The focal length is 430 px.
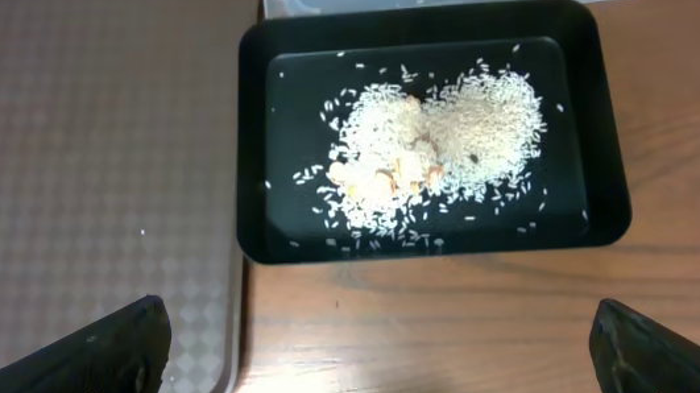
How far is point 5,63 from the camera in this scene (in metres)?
0.382

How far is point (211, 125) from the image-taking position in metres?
0.356

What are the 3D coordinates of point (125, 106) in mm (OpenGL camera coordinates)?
(-187, 76, -365)

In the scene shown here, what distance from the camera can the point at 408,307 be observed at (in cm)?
32.2

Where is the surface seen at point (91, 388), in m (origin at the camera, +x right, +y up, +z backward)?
(-0.043, -0.032, -0.075)

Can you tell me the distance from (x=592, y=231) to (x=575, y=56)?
5.53 inches

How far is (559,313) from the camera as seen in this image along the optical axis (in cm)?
31.1

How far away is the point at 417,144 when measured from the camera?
1.088 ft

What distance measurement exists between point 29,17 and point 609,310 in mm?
490

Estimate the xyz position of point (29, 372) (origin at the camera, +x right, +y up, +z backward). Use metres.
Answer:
(-0.049, -0.027, -0.070)

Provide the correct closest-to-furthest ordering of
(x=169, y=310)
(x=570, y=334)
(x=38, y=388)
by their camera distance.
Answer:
(x=38, y=388)
(x=570, y=334)
(x=169, y=310)

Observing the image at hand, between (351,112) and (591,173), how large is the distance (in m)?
0.193

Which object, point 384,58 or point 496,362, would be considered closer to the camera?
point 496,362

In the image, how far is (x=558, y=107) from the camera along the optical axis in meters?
0.333

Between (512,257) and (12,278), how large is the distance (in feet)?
1.268

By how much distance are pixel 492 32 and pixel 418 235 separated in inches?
6.96

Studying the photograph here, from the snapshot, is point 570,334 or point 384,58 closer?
point 570,334

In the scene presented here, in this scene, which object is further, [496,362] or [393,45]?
[393,45]

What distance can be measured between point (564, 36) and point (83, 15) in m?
0.416

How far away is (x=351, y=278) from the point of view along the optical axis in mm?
329

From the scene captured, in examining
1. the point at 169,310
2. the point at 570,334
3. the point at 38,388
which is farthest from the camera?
the point at 169,310

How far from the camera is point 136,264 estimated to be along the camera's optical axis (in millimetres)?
342

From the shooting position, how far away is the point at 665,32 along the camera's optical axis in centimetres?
33.6
